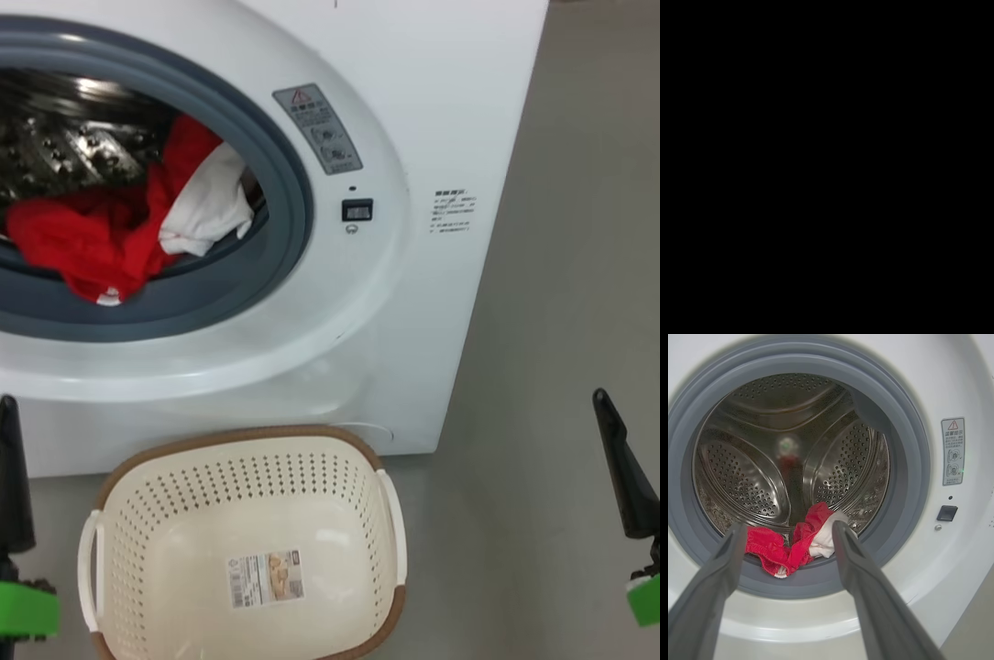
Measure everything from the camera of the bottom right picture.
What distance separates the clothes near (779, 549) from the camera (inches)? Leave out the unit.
14.6
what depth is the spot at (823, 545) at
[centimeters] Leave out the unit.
38.0
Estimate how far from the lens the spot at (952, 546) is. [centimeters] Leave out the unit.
33.9
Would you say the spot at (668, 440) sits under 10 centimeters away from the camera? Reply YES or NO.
NO
